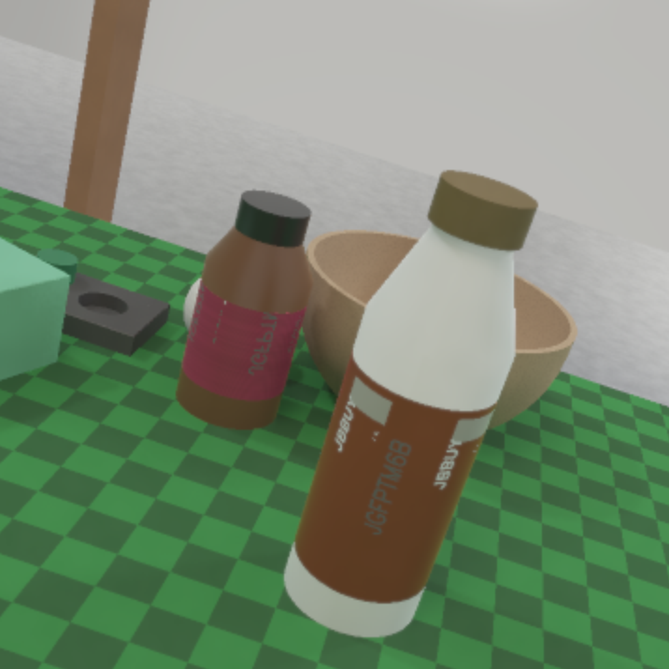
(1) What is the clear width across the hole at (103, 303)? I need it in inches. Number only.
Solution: 1
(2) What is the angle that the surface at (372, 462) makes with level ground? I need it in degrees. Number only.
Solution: 90
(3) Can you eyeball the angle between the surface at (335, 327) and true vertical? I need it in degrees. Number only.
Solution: 8
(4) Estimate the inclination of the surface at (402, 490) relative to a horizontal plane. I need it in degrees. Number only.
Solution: 90
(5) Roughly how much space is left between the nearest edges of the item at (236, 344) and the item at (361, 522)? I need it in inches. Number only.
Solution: 3
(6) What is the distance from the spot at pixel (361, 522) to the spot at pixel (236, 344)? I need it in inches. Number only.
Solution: 5
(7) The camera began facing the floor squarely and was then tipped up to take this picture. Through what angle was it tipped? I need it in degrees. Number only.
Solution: 67
